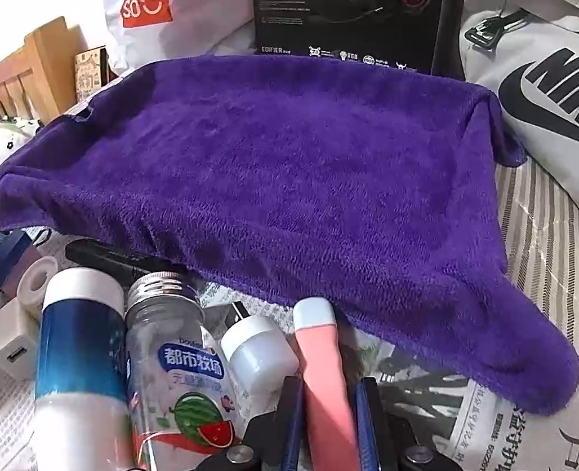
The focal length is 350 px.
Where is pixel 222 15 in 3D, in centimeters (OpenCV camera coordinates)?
(-8.6, -26.6, 35.0)

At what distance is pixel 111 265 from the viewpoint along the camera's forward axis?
155 millimetres

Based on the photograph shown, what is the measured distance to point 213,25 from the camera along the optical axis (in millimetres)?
354

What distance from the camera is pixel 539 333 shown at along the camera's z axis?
0.295ft

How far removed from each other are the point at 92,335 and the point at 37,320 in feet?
0.219

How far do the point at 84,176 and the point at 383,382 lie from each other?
10.17 inches

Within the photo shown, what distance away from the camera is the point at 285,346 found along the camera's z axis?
115 millimetres

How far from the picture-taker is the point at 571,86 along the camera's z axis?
0.155 m

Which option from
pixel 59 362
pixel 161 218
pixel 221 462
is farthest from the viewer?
pixel 161 218

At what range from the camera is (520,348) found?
9.4 centimetres

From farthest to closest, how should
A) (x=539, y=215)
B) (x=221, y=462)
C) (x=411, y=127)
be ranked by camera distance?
(x=411, y=127)
(x=539, y=215)
(x=221, y=462)

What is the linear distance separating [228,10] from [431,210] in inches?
13.57

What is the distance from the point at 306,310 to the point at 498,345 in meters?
0.072

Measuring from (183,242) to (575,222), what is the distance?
237 millimetres

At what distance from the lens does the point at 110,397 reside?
90 mm

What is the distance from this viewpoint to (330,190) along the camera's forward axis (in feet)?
0.631

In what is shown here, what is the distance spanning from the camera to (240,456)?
6.8 cm

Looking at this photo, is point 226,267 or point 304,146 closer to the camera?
point 226,267

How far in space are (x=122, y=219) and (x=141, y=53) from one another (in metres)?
0.343

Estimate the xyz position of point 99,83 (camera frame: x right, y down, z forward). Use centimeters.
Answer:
(-45.2, -37.7, 68.1)

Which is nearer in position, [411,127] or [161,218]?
[161,218]

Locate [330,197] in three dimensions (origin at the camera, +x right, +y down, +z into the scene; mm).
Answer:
(22, -21, 188)
